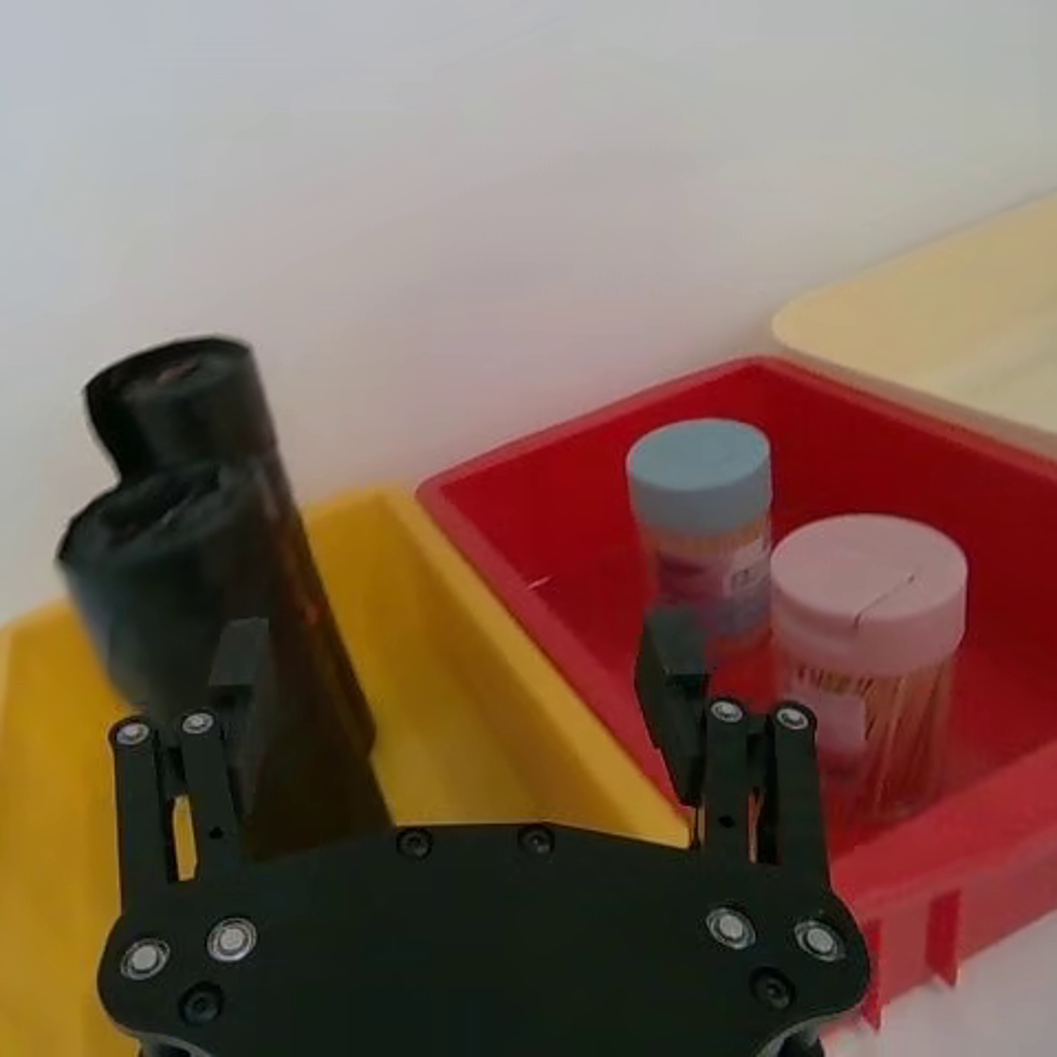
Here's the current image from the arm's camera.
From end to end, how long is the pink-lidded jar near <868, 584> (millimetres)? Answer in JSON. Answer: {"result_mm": 92}
